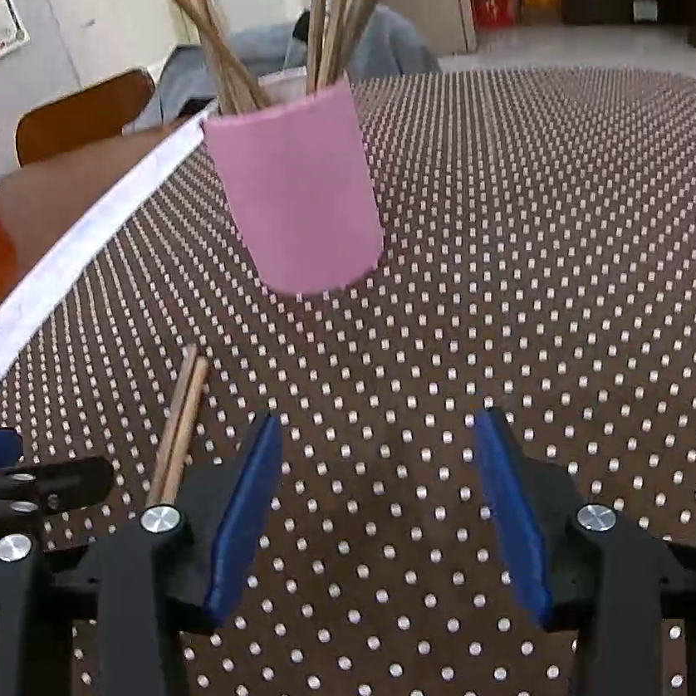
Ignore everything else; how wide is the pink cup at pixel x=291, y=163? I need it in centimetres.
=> 8.0 centimetres or so.
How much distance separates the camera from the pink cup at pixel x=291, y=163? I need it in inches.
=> The camera is 9.9 inches from the pink cup at pixel x=291, y=163.
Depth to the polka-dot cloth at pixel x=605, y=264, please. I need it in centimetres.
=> Looks like 28.1 centimetres.
